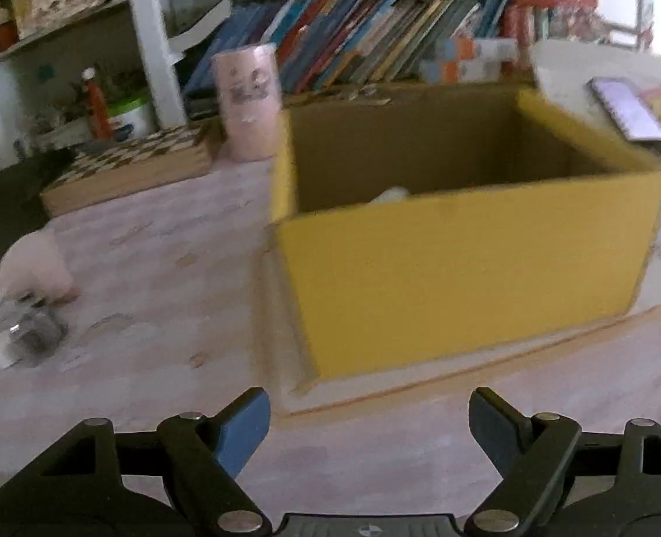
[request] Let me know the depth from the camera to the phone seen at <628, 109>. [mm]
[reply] 496 millimeters.
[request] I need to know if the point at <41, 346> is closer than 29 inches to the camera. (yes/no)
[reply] Yes.
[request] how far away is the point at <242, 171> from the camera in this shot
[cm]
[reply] 58.3 centimeters.
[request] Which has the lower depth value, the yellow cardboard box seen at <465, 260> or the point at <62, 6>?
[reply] The yellow cardboard box seen at <465, 260>.
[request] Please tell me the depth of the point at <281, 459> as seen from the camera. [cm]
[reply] 23.8 centimeters.
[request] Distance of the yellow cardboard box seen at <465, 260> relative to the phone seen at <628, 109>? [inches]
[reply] 20.0 inches.
